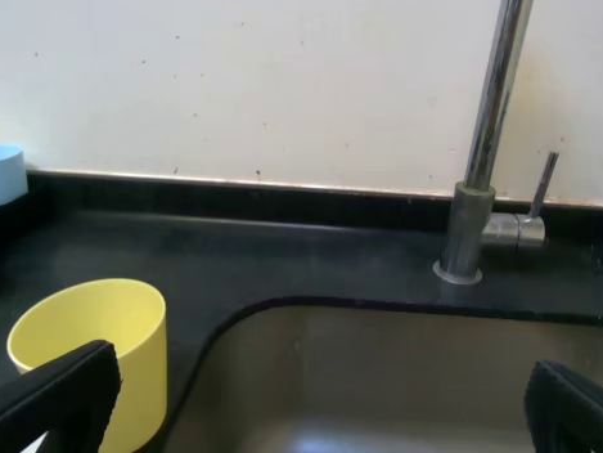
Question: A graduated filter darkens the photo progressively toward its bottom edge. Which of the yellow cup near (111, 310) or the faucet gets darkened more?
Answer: the yellow cup

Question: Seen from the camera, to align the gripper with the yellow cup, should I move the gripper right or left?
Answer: left

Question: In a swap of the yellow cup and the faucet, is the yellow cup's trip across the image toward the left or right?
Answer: right

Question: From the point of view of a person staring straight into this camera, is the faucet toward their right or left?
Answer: left

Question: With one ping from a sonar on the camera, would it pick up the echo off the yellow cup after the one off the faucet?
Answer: no

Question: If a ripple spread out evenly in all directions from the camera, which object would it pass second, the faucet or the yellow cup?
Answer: the faucet

